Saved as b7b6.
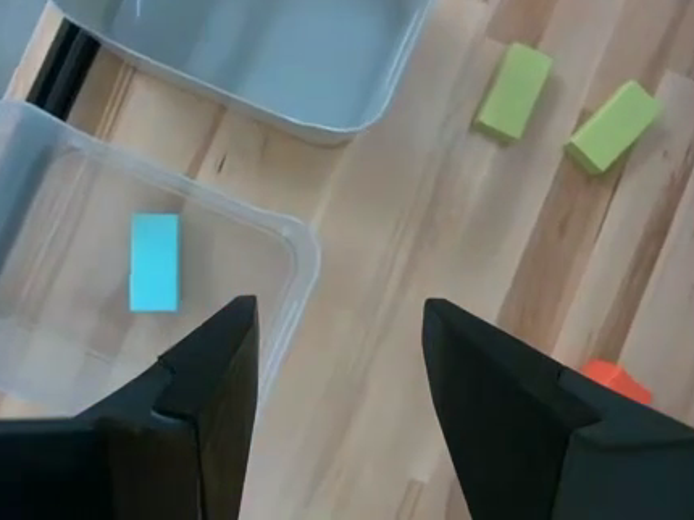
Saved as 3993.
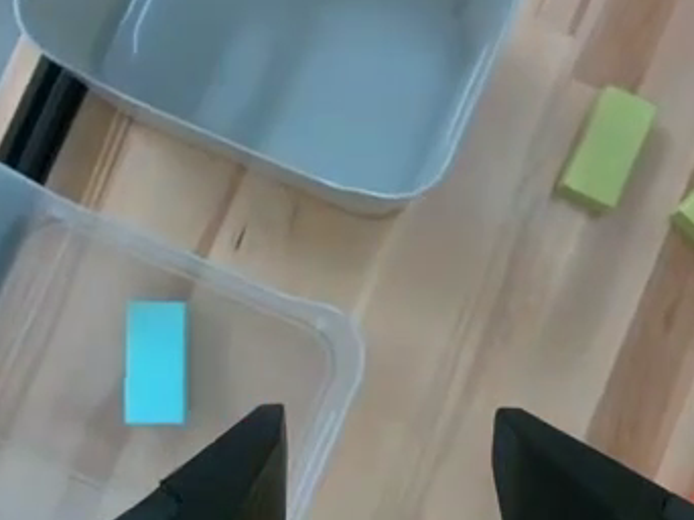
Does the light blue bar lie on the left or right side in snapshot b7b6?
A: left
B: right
A
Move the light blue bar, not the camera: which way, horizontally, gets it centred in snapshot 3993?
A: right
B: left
A
